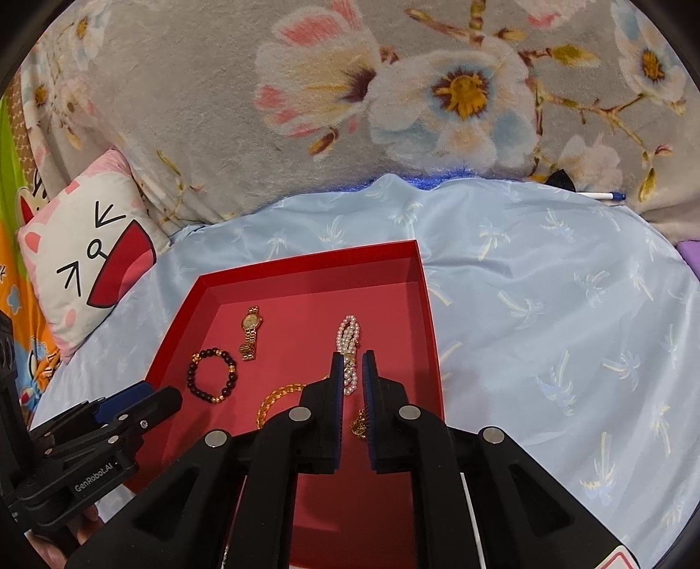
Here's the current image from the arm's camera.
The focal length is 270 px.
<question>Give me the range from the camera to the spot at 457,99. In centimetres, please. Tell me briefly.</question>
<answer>I'd estimate 23.9 centimetres.</answer>
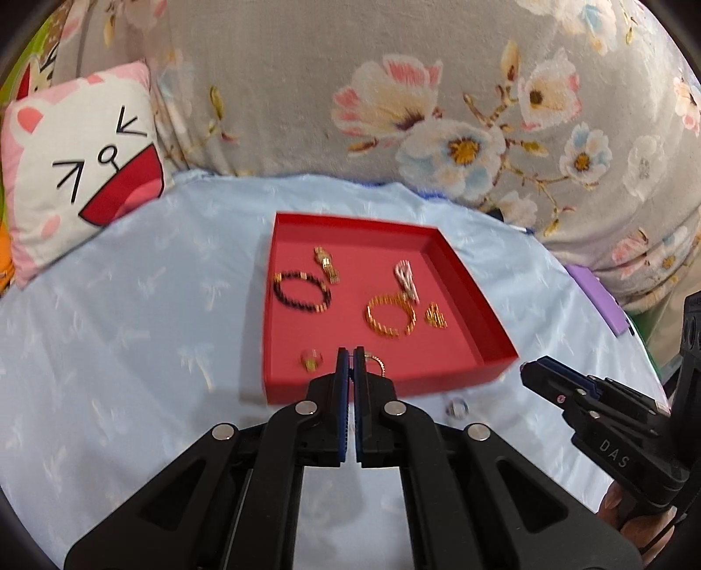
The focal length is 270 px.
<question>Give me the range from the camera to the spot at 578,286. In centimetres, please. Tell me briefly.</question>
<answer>I'd estimate 50.3 centimetres.</answer>
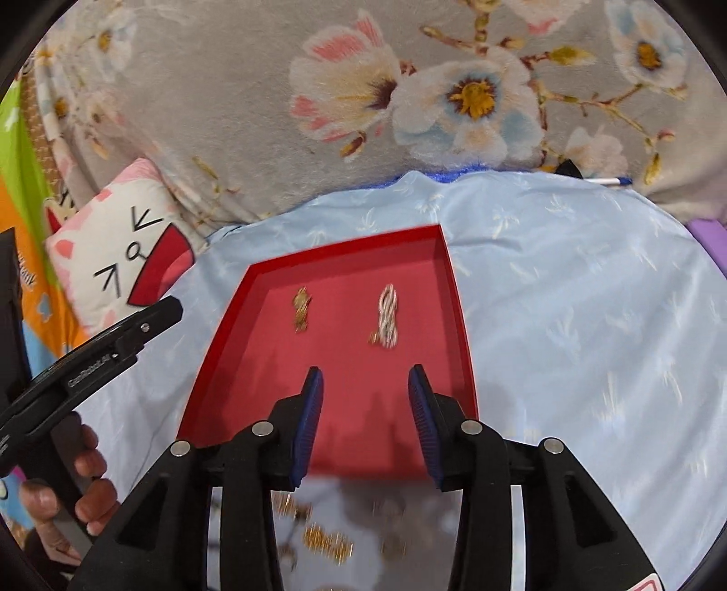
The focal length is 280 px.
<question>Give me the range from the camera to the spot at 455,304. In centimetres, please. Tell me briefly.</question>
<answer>I'd estimate 22.1 centimetres.</answer>
